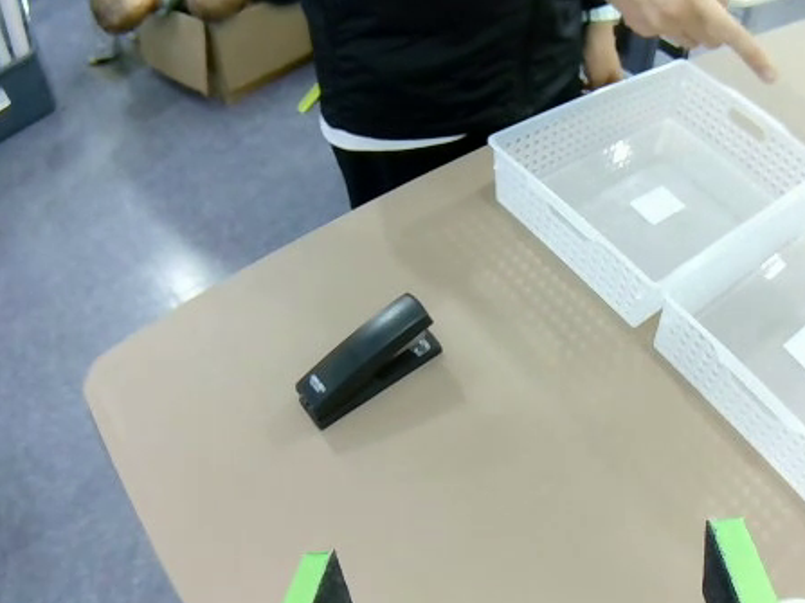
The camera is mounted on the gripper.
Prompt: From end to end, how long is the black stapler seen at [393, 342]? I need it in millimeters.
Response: 114 millimeters

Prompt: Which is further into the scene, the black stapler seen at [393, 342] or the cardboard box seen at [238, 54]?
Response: The cardboard box

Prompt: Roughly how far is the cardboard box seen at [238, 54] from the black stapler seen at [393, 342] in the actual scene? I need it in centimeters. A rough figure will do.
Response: 198 centimeters

